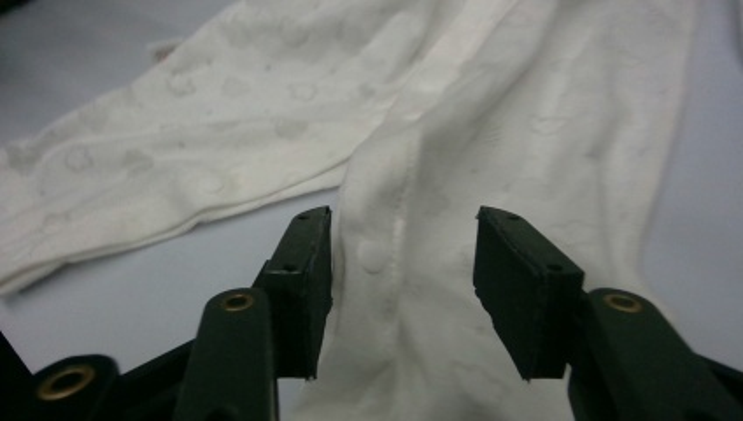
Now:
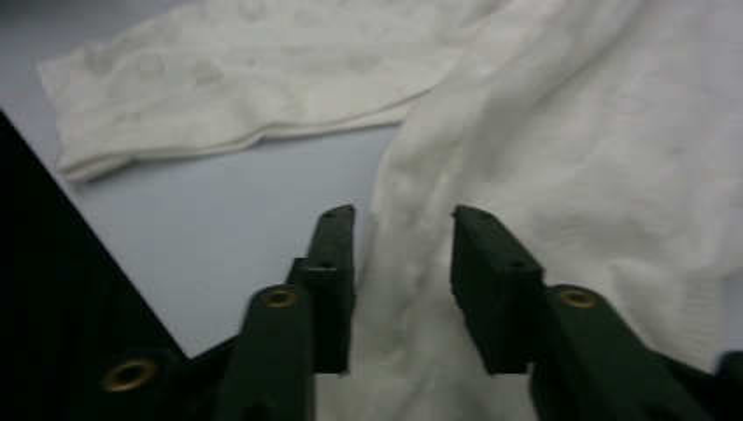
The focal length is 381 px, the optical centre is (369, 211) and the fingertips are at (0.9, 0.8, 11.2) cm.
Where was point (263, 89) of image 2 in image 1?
[195, 170]
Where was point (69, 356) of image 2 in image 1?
out of view
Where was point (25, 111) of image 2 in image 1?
out of view
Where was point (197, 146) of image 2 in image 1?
[131, 239]
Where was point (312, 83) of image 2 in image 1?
[243, 158]
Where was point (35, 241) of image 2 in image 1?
out of view
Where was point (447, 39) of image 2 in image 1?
[374, 94]
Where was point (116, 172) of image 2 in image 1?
[49, 277]
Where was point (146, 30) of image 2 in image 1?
[71, 121]
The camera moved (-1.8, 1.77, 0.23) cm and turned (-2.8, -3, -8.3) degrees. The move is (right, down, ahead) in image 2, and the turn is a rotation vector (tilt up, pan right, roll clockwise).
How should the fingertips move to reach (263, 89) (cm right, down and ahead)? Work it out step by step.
Match in image 1: (195, 170)
Lens distortion: small
Without the rotation = (195, 170) rotated by (2.8, 3, 8.3) degrees = (226, 129)
Disparity in y = 129 - 89 = 40 px
Pixels from centre = 129 - 211 = -82 px
Depth = (focal length * move down - pixels from centre * move ahead) / disparity = (381 * 1.77 - (-82) * 0.23) / 40 = (674.37 - (-18.86)) / 40 = 693.23 / 40 = 17.3 cm
Right of the camera = (x - centre x) * depth / focal length = (263 - 369) * 17.3 / 381 = -4.8 cm
Down from the camera = (y - centre y) * depth / focal length = (89 - 211) * 17.3 / 381 = -5.5 cm
Offset = (right, down, depth) - fingertips = (-4.8, -5.5, 17.3) - (0.9, 0.8, 11.2) = (-5.7, -6.3, 6.1) cm
Between the fingers? no
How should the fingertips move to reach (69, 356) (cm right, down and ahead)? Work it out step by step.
Match in image 1: out of view, so can't triangulate
Estimated depth: about 12.2 cm
Right of the camera = (x - centre x) * depth / focal length = (69 - 369) * 12.2 / 381 = -9.6 cm
Down from the camera = (y - centre y) * depth / focal length = (356 - 211) * 12.2 / 381 = 4.6 cm
Offset = (right, down, depth) - fingertips = (-9.6, 4.6, 12.2) - (0.9, 0.8, 11.2) = (-10.5, 3.8, 1.0) cm
Between the fingers? no
